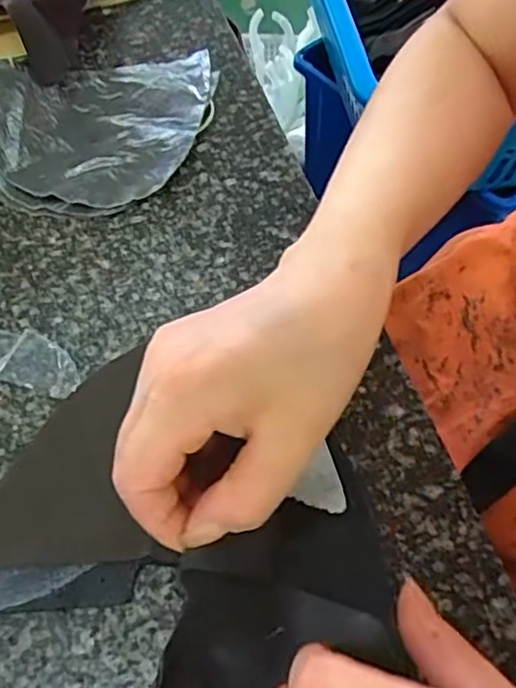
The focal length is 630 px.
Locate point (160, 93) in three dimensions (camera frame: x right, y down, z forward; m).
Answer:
(-0.064, -0.166, 0.396)

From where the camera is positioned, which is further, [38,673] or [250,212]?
[250,212]

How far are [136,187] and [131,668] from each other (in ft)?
0.80

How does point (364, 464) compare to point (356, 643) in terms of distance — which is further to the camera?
point (364, 464)

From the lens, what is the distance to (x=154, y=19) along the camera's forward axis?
44.1 cm

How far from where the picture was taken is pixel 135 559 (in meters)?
0.26

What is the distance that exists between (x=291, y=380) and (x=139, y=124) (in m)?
0.24

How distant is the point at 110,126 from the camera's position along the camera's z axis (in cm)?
38.1

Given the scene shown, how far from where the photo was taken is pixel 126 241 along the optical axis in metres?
0.35

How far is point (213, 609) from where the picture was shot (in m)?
0.25

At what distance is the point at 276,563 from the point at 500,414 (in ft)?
0.54

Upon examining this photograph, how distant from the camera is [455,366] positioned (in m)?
0.41

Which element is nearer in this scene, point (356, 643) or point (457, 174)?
point (356, 643)

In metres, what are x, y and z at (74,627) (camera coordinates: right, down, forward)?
(-0.074, 0.113, 0.256)

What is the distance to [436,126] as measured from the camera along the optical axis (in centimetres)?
31.8

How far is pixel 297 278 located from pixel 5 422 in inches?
6.28

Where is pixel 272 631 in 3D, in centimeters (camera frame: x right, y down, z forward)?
(0.5, 11.0, 25.4)

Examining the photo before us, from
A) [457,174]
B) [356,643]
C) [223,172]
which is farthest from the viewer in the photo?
[223,172]

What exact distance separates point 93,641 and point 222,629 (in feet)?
0.17

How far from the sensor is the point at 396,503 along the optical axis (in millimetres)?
283

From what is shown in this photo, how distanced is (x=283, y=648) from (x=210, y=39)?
38.4cm

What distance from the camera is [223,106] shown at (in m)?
0.40

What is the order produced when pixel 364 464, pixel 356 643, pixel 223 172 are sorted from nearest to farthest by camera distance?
pixel 356 643 → pixel 364 464 → pixel 223 172
